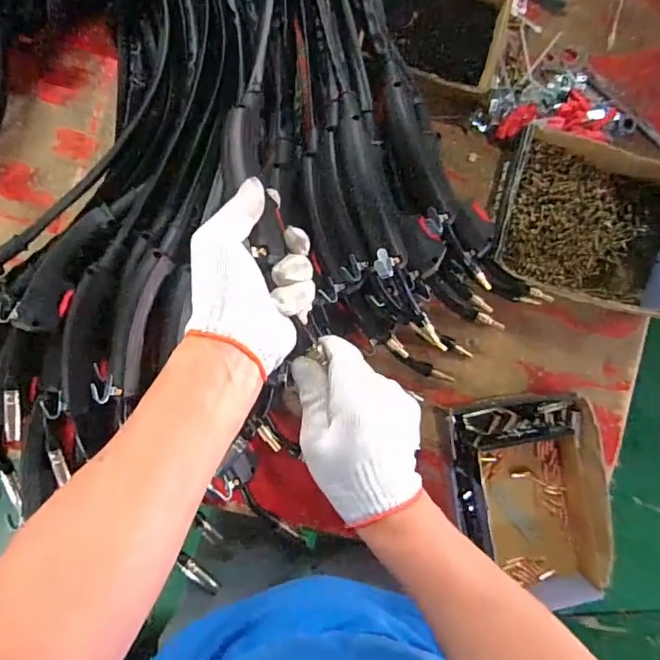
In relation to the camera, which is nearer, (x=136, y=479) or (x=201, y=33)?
(x=136, y=479)

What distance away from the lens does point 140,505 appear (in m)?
0.32

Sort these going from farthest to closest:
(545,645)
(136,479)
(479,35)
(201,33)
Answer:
(479,35) > (201,33) > (545,645) > (136,479)

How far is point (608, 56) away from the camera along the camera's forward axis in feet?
2.26

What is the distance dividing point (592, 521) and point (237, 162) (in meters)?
0.60

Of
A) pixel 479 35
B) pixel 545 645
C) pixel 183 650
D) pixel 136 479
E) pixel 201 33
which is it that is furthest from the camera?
pixel 479 35

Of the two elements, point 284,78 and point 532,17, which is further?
point 532,17

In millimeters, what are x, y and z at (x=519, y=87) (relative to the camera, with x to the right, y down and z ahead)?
(251, -322, 662)

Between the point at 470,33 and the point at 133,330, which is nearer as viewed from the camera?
the point at 133,330

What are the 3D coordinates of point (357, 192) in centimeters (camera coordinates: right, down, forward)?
(2.9, -14.4, 52.4)

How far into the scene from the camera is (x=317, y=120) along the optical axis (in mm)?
562

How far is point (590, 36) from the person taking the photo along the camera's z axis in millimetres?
683

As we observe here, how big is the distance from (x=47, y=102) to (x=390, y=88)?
1.381ft

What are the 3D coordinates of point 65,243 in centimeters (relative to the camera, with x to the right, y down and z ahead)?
(-29.1, -9.5, 55.2)

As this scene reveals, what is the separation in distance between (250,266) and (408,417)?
17.9 cm

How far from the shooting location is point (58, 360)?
0.56 m

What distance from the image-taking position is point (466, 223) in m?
0.60

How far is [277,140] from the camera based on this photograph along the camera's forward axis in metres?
0.57

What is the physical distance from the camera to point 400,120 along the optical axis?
54.2cm

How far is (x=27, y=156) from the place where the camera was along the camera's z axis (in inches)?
24.22

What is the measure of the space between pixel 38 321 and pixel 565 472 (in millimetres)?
649

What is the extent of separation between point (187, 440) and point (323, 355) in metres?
0.12

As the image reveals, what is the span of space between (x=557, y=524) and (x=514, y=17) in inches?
26.05
